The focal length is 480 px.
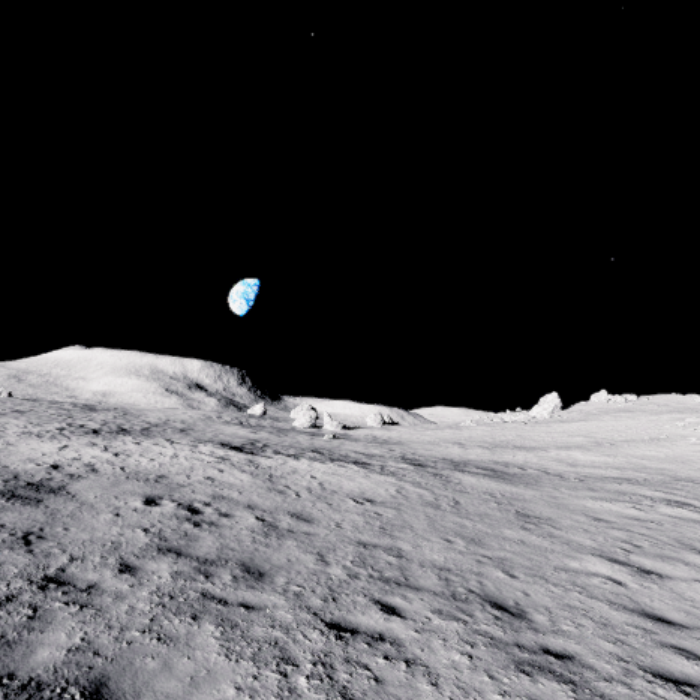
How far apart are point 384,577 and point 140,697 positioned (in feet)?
15.9

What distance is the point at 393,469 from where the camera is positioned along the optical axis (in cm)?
2353

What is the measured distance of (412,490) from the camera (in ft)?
58.9

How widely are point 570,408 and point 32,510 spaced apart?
197ft

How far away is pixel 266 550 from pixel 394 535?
11.1 ft

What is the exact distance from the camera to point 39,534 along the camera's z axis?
9.24 meters

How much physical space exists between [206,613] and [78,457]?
569 inches

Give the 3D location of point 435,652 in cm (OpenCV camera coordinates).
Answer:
(107, 373, 630)

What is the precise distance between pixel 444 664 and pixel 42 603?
5.06 meters

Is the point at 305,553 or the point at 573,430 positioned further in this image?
the point at 573,430

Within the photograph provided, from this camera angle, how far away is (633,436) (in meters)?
40.7

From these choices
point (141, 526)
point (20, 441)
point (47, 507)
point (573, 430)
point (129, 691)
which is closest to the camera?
point (129, 691)

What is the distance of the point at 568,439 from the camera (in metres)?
42.3

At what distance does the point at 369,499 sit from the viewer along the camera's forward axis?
15.7 metres

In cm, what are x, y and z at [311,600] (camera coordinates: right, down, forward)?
(-56, 371, 755)

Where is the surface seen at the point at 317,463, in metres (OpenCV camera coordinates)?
(-1.51, 5.34, 23.34)

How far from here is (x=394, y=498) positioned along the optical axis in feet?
53.4

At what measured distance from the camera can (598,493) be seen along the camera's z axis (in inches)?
797

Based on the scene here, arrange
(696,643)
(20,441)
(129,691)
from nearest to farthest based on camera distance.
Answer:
1. (129,691)
2. (696,643)
3. (20,441)

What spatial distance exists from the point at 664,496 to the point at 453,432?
33.5 m

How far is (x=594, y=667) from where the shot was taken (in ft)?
20.8

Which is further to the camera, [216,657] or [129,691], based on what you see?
[216,657]

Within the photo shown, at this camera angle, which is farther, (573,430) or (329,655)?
(573,430)
